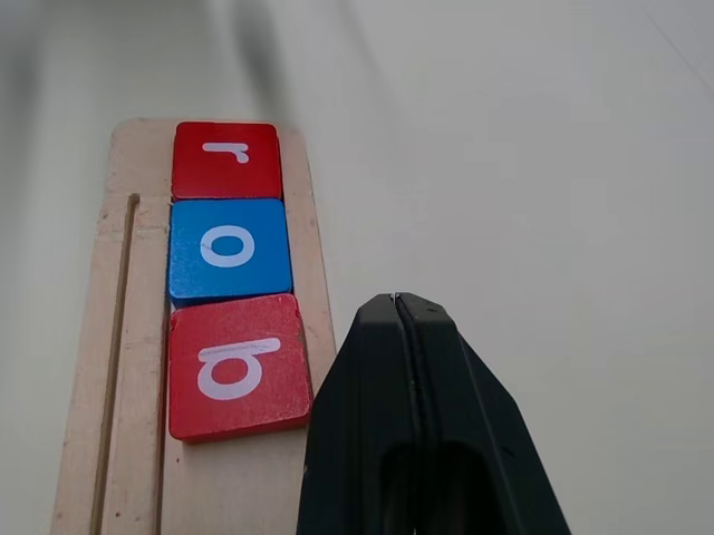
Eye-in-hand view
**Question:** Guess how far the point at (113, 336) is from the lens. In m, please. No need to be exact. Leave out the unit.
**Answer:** 0.11

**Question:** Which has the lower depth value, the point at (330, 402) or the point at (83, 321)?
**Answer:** point at (330, 402)

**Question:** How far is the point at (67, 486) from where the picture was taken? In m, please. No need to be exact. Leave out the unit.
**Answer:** 0.09

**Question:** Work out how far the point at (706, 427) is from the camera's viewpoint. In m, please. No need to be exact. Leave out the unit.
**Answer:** 0.13

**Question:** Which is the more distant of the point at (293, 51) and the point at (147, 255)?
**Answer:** point at (293, 51)

